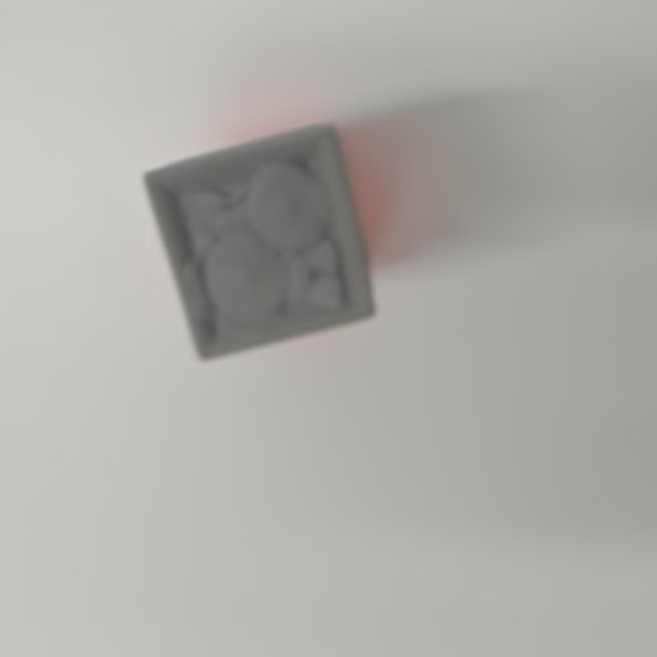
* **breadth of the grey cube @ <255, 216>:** 5.5cm
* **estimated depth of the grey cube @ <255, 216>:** 29.4cm
